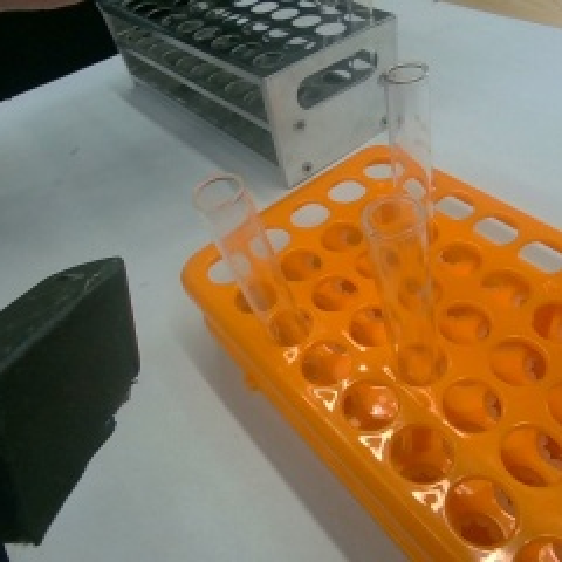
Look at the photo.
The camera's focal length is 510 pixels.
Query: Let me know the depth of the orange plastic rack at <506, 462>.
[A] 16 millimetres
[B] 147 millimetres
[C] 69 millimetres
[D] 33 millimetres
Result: B
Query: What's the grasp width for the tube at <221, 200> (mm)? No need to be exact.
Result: 13 millimetres
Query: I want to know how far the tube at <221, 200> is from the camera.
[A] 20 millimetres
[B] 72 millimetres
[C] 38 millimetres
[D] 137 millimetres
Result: D
